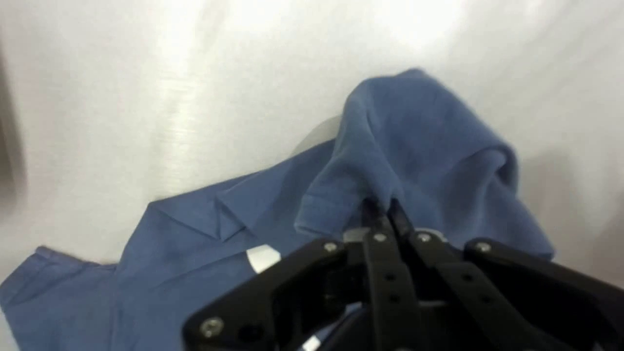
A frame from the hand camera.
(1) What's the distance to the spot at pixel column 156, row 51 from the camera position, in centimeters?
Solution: 28.7 cm
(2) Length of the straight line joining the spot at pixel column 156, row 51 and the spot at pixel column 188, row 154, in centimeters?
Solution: 8.6 cm
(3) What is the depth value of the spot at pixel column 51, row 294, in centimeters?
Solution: 30.3 cm
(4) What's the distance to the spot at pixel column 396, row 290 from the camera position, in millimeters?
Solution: 92 mm
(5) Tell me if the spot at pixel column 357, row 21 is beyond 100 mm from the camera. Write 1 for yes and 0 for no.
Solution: 1
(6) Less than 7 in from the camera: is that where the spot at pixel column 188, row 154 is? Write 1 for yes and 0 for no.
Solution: 0
